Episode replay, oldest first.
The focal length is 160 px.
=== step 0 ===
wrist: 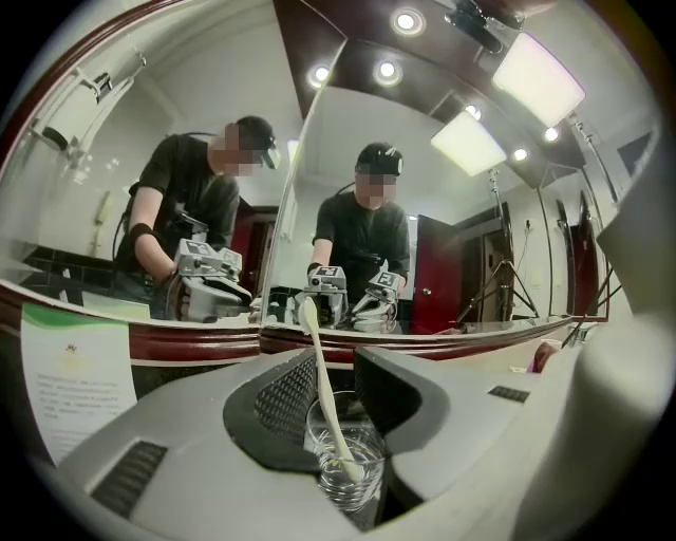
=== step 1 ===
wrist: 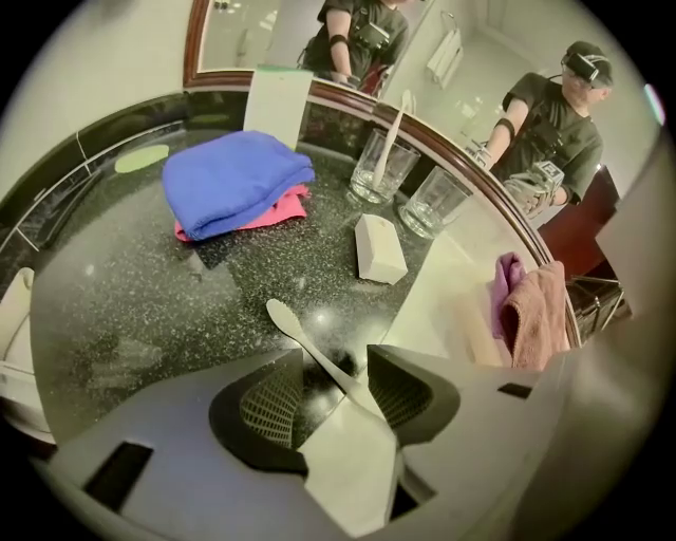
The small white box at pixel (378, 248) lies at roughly 0.141 m from the camera.
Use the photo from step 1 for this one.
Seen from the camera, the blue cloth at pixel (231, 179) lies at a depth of 0.133 m.
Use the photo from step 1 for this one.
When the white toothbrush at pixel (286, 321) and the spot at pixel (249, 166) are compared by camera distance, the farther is the spot at pixel (249, 166).
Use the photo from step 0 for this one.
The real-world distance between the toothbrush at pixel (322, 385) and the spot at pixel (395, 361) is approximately 0.088 m.
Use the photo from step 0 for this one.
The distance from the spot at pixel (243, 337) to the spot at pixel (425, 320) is 1.877 m.
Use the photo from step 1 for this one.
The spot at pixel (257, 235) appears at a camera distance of 0.142 m.
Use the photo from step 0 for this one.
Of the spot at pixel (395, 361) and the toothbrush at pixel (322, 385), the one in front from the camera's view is the spot at pixel (395, 361).
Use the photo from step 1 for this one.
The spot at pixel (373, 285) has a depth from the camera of 0.155 m.
